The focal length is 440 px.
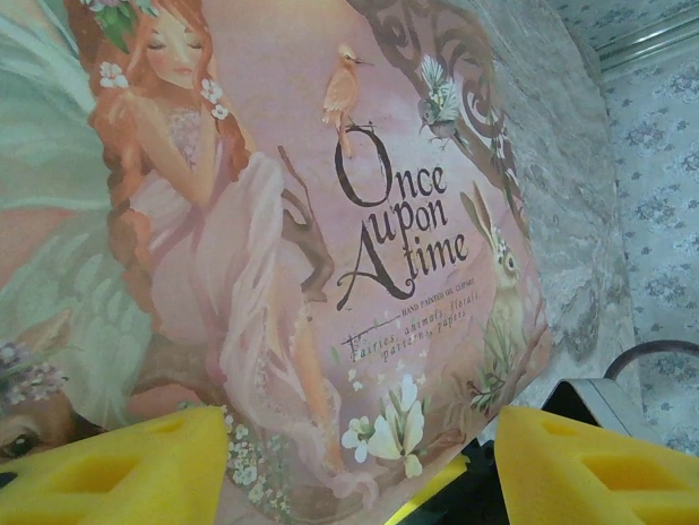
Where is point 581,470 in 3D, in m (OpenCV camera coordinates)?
(0.034, 0.030, 0.064)

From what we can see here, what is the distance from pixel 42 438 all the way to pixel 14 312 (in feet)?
0.079

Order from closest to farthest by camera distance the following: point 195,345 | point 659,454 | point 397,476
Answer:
point 659,454, point 195,345, point 397,476

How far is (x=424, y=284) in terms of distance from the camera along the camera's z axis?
15.1 centimetres

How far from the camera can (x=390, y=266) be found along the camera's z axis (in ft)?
0.476

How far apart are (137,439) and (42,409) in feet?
0.077

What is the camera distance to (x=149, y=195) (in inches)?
3.88

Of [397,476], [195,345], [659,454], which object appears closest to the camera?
[659,454]

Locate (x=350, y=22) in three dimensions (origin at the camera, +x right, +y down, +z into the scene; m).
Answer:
(0.000, -0.075, 0.138)

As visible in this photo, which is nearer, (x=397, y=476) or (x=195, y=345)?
(x=195, y=345)

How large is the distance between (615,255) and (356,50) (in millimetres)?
579

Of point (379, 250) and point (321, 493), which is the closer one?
point (321, 493)

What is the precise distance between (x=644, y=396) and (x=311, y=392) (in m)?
0.699

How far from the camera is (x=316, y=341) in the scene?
0.127 m

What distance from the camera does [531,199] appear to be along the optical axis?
16.91 inches

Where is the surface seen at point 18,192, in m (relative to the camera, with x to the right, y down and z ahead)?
(-0.062, -0.013, 0.082)

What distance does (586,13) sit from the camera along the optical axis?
22.76 inches

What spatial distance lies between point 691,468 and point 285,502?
85 millimetres

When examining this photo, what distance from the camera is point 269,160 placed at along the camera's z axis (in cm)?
12.0

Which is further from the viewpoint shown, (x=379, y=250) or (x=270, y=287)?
(x=379, y=250)

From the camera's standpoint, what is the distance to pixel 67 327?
0.086 m

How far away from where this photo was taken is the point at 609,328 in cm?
55.1

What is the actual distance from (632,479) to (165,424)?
79 mm
